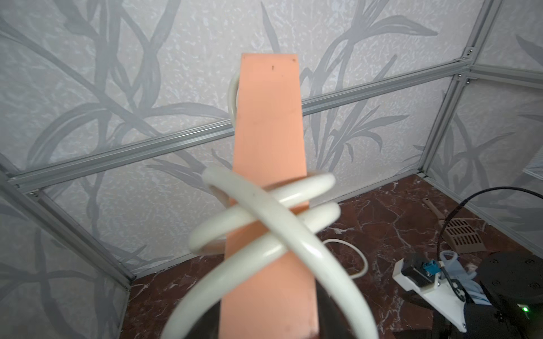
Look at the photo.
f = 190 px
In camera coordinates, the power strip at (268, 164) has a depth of 0.079 m.
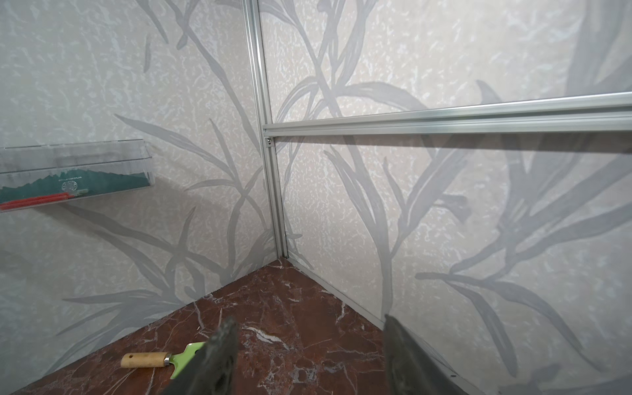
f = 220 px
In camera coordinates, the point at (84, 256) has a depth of 0.472 m.
